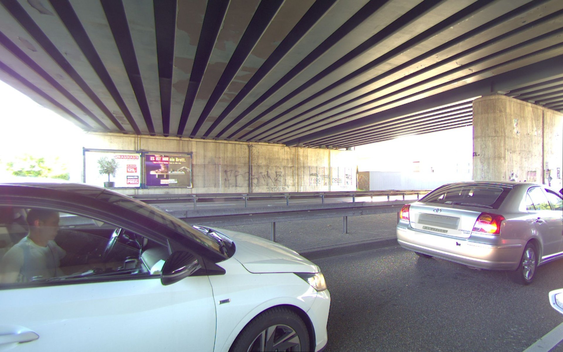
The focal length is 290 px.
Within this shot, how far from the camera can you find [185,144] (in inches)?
968

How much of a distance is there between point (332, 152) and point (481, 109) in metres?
20.7

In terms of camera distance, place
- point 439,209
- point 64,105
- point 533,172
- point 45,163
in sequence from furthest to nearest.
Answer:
point 45,163 → point 64,105 → point 533,172 → point 439,209

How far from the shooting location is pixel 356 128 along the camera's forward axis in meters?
23.2

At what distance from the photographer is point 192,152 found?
81.8 ft

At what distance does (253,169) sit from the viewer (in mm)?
27794

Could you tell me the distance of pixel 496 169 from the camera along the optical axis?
12073mm

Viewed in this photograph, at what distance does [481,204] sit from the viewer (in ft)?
13.5

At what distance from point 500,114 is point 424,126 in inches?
400

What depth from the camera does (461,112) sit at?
56.2ft

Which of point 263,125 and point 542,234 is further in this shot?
point 263,125

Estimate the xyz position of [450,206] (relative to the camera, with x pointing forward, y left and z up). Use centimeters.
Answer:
(432, -250, -41)

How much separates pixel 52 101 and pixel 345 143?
2643 cm

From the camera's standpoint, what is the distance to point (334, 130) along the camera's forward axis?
24556 mm

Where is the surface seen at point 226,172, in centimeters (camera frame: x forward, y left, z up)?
(2648, 521, 49)

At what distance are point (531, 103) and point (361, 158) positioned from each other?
2420 centimetres

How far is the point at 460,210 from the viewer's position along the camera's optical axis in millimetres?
4176

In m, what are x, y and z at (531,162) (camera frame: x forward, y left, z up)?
(13.67, -11.72, 0.70)

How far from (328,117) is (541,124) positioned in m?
10.9

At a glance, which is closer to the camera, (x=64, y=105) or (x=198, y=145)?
(x=64, y=105)

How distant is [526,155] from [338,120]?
1015cm

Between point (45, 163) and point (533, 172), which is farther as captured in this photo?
point (45, 163)

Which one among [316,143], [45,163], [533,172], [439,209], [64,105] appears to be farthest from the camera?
[45,163]
